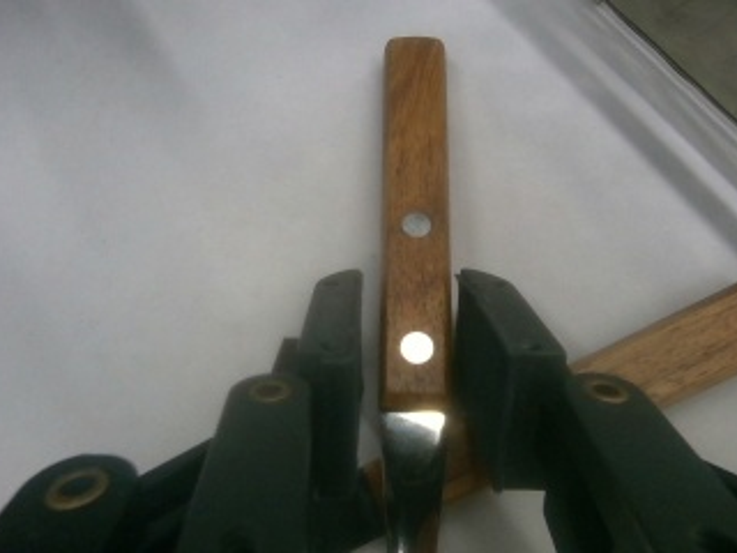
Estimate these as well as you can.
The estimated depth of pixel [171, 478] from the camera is 0.062 metres.
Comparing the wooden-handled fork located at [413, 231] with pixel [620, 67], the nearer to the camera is the wooden-handled fork located at [413, 231].
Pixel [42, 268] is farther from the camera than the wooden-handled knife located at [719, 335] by 0.020 metres.
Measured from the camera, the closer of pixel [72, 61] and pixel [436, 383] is pixel [436, 383].
